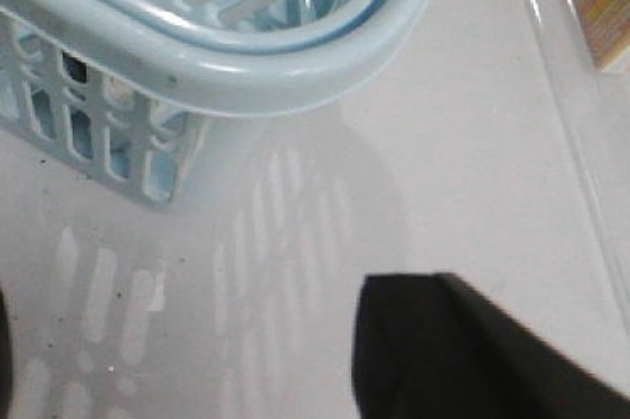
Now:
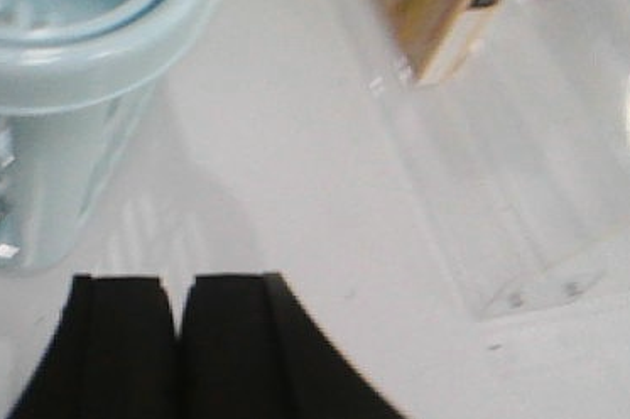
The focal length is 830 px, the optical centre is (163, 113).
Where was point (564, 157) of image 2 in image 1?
out of view
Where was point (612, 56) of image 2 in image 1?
out of view
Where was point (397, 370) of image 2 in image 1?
hidden
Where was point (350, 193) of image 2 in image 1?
[507, 181]
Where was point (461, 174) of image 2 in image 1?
out of view
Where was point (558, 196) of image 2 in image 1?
out of view
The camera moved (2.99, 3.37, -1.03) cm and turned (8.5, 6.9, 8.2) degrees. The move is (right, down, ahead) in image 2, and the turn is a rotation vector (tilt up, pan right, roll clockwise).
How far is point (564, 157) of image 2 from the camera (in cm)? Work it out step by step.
Same point in image 1: out of view, so can't triangulate
Estimated depth ≈ 46.9 cm
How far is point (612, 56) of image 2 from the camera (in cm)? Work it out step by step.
Same point in image 1: out of view, so can't triangulate
Estimated depth ≈ 52.3 cm
